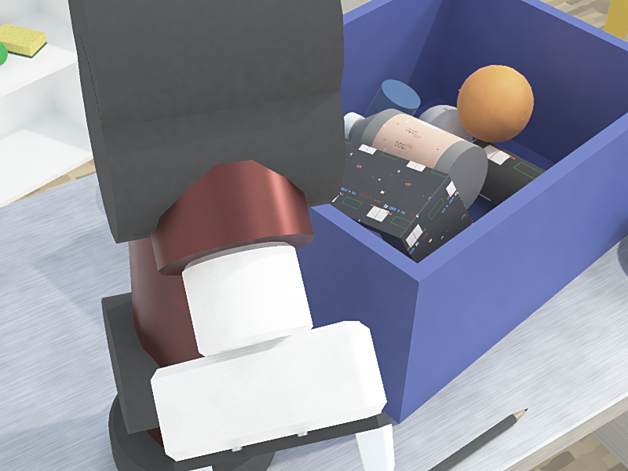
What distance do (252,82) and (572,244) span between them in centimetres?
57.2

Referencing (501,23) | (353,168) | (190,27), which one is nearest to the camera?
(190,27)

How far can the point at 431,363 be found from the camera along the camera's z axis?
880 millimetres

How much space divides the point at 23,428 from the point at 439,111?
530 mm

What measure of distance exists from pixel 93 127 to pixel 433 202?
1.293ft

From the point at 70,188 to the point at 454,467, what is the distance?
502 mm

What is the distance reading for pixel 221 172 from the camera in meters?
0.494

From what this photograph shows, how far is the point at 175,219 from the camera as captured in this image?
49.9 cm

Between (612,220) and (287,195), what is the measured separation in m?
0.602

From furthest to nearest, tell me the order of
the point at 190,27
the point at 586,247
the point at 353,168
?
the point at 586,247 → the point at 353,168 → the point at 190,27

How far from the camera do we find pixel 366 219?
2.861ft

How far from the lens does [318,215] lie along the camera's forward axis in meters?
0.838

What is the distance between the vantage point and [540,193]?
2.832 feet

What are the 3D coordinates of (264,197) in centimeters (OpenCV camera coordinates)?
(-2.3, -1.8, 49.8)

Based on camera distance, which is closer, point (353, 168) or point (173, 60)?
point (173, 60)

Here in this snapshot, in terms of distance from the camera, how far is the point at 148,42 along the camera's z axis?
45.5cm

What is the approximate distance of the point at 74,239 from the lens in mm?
1052

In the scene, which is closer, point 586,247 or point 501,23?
point 586,247

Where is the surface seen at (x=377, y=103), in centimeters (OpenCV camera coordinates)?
(6.2, -13.0, 104.3)

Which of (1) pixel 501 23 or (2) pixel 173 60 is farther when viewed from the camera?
(1) pixel 501 23

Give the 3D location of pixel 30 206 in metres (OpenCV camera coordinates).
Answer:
(-0.290, -0.029, 1.086)

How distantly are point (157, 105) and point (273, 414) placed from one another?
15.3 centimetres

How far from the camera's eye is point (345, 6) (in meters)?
2.583
